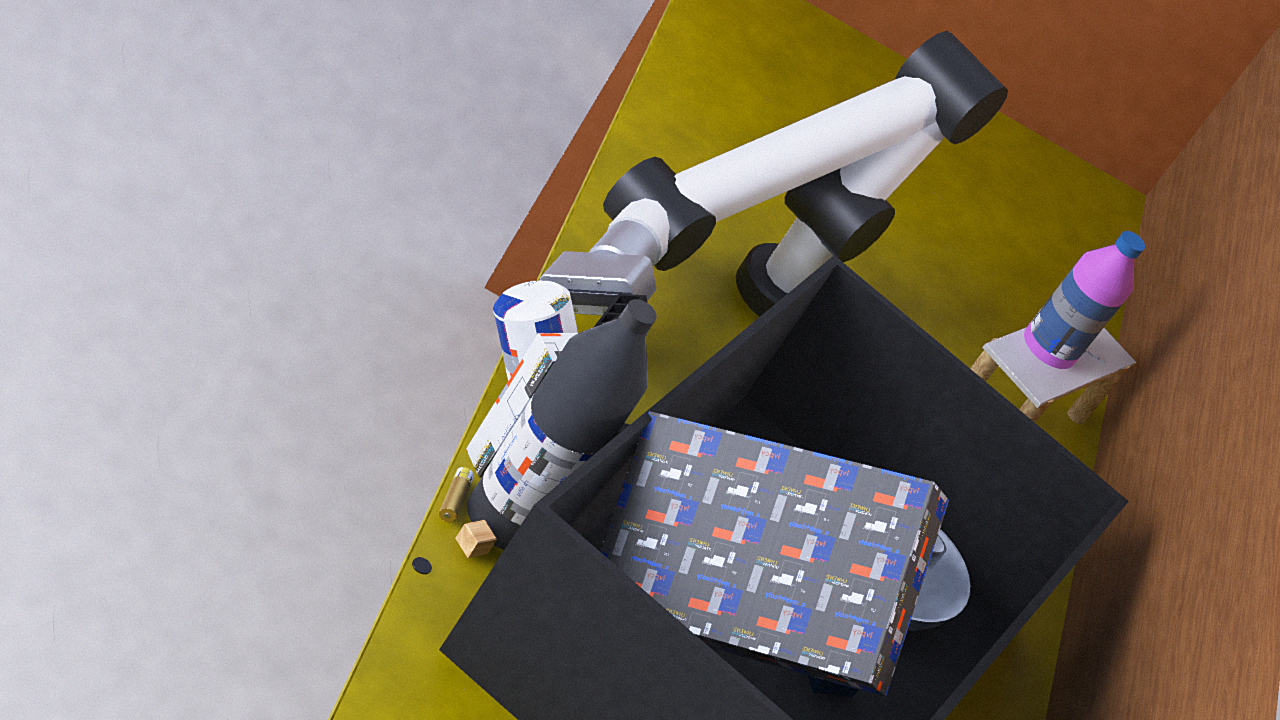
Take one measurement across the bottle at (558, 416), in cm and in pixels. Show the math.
True size: about 8.2 cm
Endpoints: (531, 398), (603, 446)
Size in the image = sqrt((603 - 531)^2 + (446 - 398)^2) = 87 px
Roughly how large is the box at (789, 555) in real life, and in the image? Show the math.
True size: about 29.8 cm
Endpoints: (616, 506), (919, 592)
Size in the image = sqrt((919 - 616)^2 + (592 - 506)^2) = 315 px
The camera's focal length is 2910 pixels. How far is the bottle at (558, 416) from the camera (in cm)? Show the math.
Depth = focal length * true size / size in the image = 2910 * 8.2 / 87 = 274.3 cm
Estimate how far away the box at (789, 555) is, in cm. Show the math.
Depth = focal length * true size / size in the image = 2910 * 29.8 / 315 = 275.3 cm
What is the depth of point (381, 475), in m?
3.87
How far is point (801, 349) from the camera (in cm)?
313.2
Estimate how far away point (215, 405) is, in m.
3.82
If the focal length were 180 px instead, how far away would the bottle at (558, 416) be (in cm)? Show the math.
Depth = focal length * true size / size in the image = 180 * 8.2 / 87 = 17.0 cm
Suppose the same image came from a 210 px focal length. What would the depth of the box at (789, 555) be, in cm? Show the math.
Depth = focal length * true size / size in the image = 210 * 29.8 / 315 = 19.9 cm
